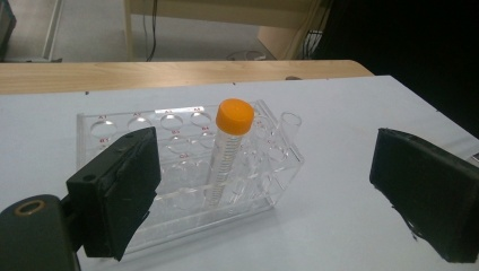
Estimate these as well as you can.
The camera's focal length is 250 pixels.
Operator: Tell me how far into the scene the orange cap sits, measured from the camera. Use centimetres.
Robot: Roughly 13.6 cm
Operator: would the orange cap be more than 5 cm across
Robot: Nope
